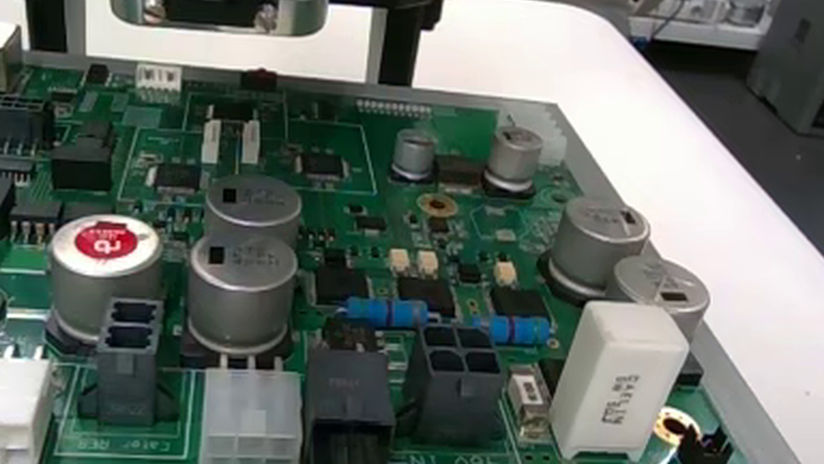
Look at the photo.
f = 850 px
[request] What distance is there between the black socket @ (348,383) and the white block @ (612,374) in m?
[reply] 0.04 meters
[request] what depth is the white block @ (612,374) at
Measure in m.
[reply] 0.12 meters
